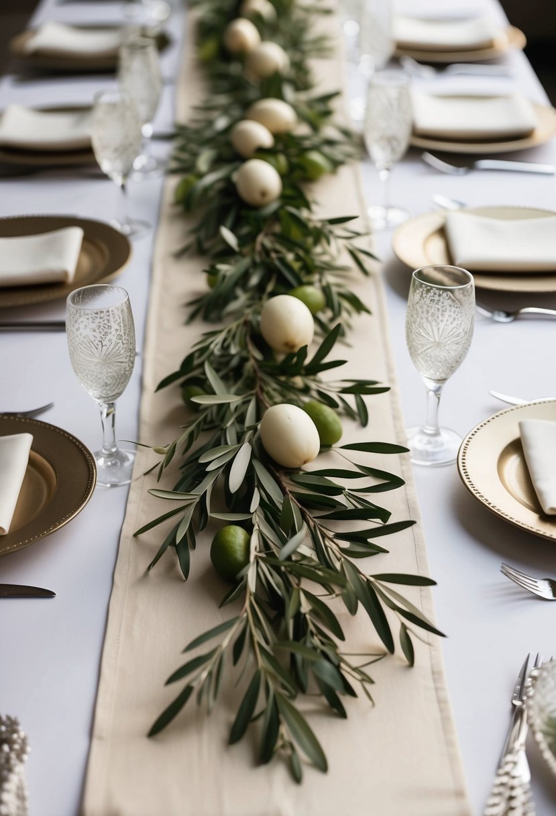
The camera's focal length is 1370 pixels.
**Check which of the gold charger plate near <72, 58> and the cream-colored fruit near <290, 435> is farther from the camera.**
The more distant is the gold charger plate.

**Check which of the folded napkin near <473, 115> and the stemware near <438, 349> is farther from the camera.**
The more distant is the folded napkin.

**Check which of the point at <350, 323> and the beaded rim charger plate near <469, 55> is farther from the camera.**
The more distant is the beaded rim charger plate near <469, 55>.

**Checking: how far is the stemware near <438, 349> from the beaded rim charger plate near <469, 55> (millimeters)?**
I'd say 1104mm.

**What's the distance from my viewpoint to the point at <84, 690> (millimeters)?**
Looks like 1283mm.

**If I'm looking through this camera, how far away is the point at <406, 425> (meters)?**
I'd estimate 1.510m.

